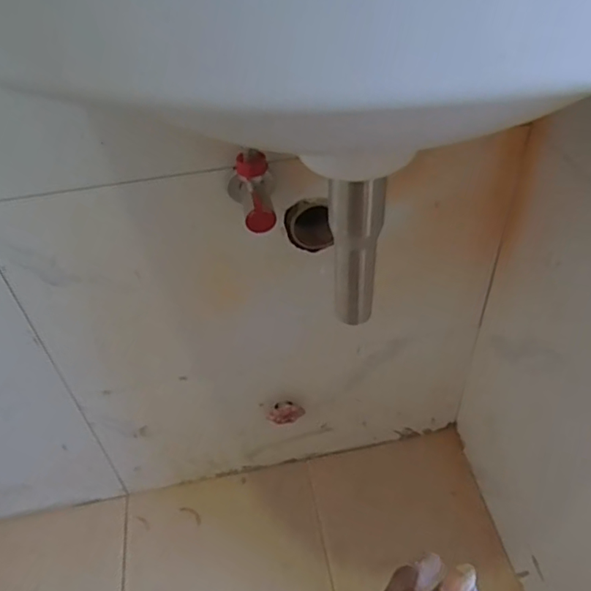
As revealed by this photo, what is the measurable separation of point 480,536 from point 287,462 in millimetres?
316

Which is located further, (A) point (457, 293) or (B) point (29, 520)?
(B) point (29, 520)

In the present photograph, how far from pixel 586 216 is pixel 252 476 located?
64.5 centimetres

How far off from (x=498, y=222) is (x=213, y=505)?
0.606 m

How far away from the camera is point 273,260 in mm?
604

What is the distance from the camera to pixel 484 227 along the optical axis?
0.642 metres

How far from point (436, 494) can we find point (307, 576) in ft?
0.773

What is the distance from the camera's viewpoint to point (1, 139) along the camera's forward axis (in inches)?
19.06

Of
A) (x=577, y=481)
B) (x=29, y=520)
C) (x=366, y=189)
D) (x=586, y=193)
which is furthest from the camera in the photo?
(x=29, y=520)

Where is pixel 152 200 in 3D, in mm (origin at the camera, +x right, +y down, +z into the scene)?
(-147, -97, 557)

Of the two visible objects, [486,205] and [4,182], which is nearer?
[4,182]

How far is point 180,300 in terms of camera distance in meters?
0.621

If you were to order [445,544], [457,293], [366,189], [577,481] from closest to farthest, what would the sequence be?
[366,189] → [577,481] → [457,293] → [445,544]

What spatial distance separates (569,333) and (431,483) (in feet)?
1.383

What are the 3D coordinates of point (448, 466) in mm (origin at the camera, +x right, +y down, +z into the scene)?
(251, 280, 889)

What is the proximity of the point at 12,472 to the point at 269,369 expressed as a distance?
448 millimetres

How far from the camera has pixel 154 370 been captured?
0.702 meters

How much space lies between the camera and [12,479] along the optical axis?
0.848 meters

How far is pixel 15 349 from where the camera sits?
82.8 cm

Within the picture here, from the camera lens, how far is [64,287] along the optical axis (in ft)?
1.894

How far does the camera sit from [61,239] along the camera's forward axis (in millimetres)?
548

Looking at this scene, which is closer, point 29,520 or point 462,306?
point 462,306

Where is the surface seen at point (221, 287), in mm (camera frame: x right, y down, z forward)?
(-84, -9, 616)
